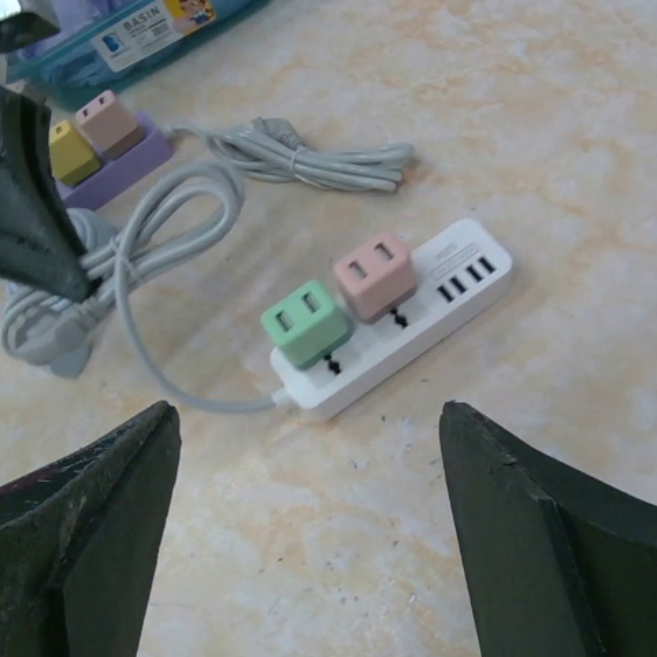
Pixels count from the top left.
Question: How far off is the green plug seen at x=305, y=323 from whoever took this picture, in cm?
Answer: 32.2 cm.

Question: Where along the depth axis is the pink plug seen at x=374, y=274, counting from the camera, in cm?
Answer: 33.4 cm.

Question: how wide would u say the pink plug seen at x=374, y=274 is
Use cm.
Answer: 4.4 cm.

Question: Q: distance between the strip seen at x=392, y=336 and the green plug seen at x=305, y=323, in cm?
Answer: 6.6 cm.

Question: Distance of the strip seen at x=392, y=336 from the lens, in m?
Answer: 0.364 m.

